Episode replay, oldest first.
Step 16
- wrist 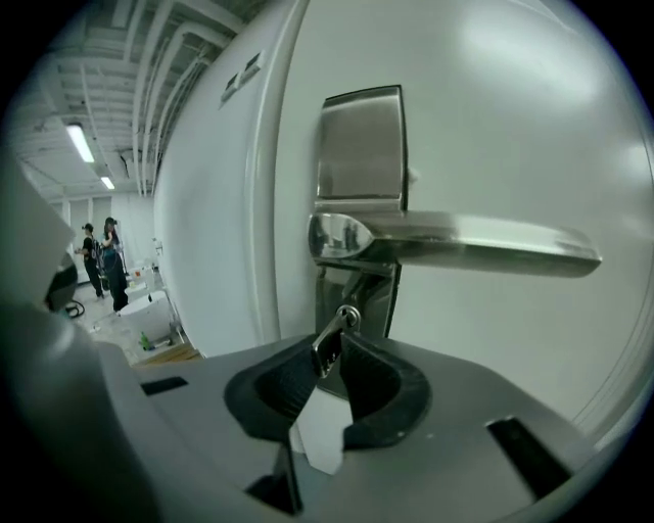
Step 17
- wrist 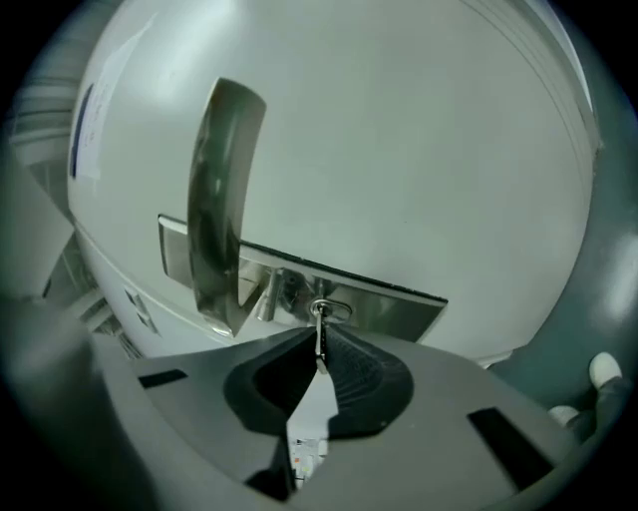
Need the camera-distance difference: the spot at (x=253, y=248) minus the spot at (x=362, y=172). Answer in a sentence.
Taking the spot at (x=362, y=172) as the reference, the spot at (x=253, y=248) is farther away by 28 millimetres.
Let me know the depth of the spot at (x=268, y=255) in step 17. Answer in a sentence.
The spot at (x=268, y=255) in step 17 sits 149 millimetres from the camera.
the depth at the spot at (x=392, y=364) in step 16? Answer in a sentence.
From the lens, the spot at (x=392, y=364) in step 16 is about 60 millimetres away.
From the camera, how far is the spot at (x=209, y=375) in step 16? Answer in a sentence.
Relative to the camera, the spot at (x=209, y=375) in step 16 sits at a depth of 44 millimetres.
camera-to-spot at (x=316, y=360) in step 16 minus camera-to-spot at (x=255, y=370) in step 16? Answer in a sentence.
The spot at (x=316, y=360) in step 16 is more remote from the camera than the spot at (x=255, y=370) in step 16 by 35 millimetres.
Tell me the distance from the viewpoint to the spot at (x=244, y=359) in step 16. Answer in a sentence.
From the lens, the spot at (x=244, y=359) in step 16 is about 61 millimetres away.
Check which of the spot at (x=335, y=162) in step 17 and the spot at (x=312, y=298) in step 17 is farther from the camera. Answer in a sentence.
Comparing the spot at (x=312, y=298) in step 17 and the spot at (x=335, y=162) in step 17, the more distant object is the spot at (x=312, y=298) in step 17.
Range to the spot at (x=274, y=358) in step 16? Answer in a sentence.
Relative to the camera, the spot at (x=274, y=358) in step 16 sits at a depth of 67 millimetres.
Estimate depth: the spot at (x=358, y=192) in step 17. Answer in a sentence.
The picture puts the spot at (x=358, y=192) in step 17 at a depth of 127 millimetres.
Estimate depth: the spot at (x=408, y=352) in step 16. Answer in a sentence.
Seen from the camera, the spot at (x=408, y=352) in step 16 lies at a depth of 67 millimetres.
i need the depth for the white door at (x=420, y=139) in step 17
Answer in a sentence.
The camera sees the white door at (x=420, y=139) in step 17 at a depth of 105 millimetres.
